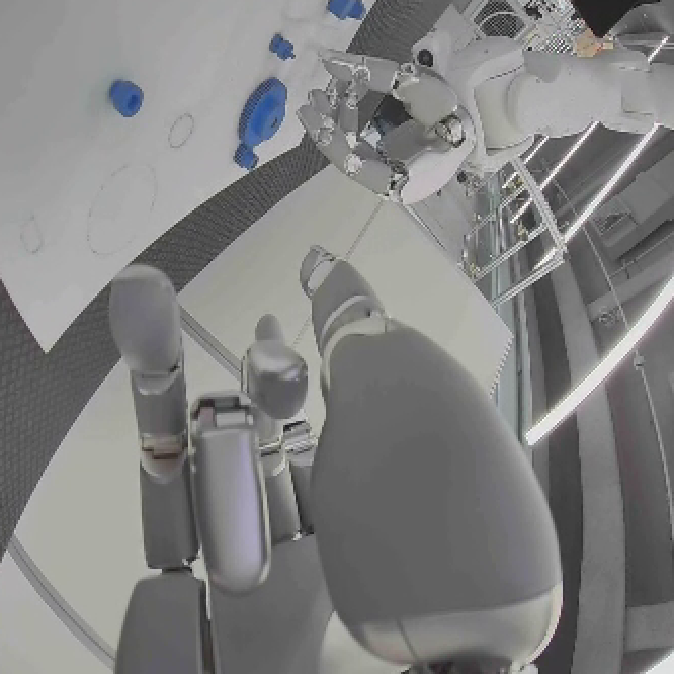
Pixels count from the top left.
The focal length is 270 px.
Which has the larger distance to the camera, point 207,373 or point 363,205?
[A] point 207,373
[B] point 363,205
B
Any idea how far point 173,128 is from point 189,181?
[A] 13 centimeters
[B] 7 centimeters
B
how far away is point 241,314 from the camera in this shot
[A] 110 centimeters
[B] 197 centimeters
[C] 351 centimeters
A
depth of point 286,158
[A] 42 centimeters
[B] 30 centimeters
A
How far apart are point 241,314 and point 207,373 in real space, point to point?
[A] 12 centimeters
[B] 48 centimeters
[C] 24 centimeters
C
